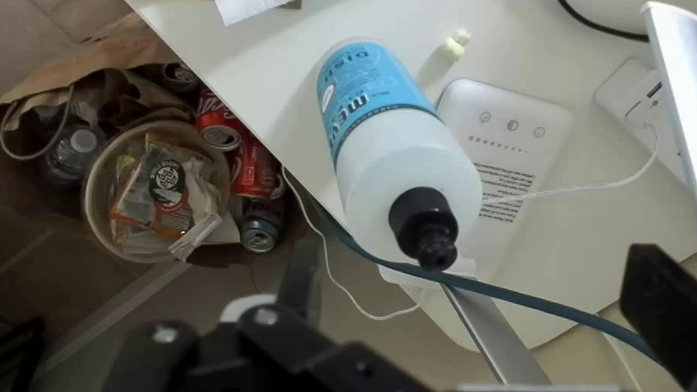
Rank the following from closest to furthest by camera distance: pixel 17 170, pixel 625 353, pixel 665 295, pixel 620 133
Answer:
pixel 665 295
pixel 620 133
pixel 625 353
pixel 17 170

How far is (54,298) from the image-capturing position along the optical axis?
1.35m

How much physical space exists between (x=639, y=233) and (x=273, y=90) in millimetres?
352

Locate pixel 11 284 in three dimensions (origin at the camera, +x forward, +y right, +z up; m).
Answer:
(1.316, -0.773, -0.204)

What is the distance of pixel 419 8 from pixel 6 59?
97.3 centimetres

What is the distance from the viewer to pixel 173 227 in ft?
2.65

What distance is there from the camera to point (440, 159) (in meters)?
0.24

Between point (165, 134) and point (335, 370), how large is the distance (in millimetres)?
733

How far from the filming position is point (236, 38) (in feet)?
1.22

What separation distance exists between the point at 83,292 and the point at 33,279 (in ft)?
0.36

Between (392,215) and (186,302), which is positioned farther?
(186,302)

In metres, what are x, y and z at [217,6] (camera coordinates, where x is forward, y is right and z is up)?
(0.360, -0.083, 0.120)

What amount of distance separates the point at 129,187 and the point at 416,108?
575 mm

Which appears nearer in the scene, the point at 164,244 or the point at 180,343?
the point at 180,343

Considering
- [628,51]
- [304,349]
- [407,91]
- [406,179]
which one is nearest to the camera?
[304,349]

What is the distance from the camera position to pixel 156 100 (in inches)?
28.96

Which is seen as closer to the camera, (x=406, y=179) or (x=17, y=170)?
(x=406, y=179)

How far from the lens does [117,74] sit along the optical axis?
2.356ft

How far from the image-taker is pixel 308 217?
895mm

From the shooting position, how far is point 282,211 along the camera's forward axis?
0.92m

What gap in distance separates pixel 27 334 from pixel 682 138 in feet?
4.80

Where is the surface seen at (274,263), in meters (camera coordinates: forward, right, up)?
(0.984, -0.128, -0.117)

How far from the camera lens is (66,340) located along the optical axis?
1.35 metres
